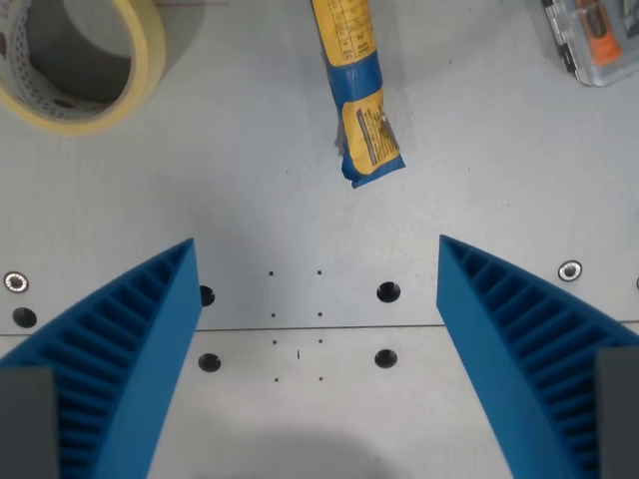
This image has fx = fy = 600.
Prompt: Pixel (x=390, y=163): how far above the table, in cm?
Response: 2.3

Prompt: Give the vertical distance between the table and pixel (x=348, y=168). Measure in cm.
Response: 2.5

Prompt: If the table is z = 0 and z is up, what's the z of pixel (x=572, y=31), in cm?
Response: 1.7

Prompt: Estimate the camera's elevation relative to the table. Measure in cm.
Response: 40.1

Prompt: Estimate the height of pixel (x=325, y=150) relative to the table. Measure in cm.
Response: 0.0

